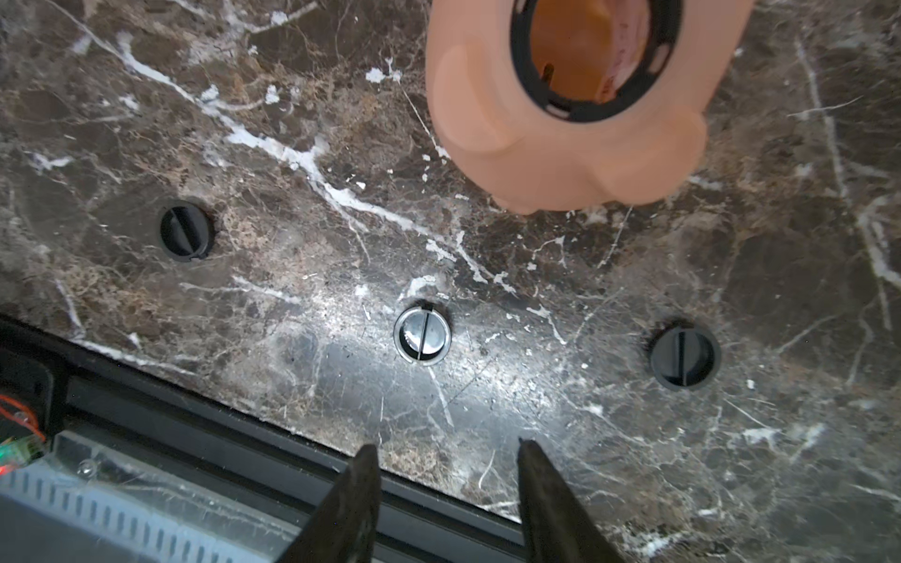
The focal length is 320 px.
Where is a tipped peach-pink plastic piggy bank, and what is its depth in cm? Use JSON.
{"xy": [561, 146], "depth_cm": 9.2}
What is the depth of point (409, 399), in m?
0.204
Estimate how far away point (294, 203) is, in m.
0.194
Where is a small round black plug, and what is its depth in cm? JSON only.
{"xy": [421, 336], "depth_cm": 19.7}
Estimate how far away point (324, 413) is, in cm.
21.1
